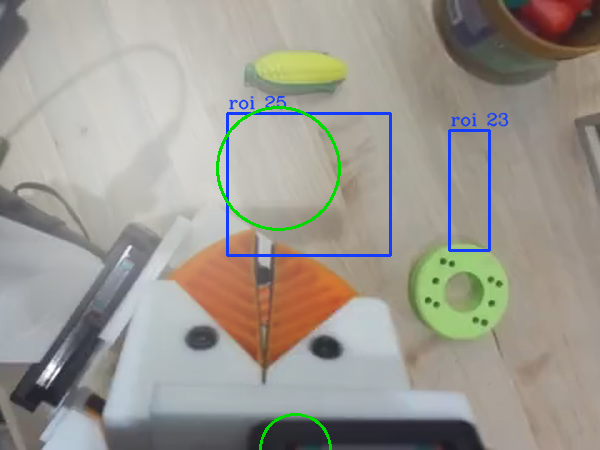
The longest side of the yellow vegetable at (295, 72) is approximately 92 millimetres.
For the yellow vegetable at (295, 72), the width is 37 millimetres.
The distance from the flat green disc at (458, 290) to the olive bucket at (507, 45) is 219 millimetres.
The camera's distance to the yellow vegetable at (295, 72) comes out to 392 millimetres.
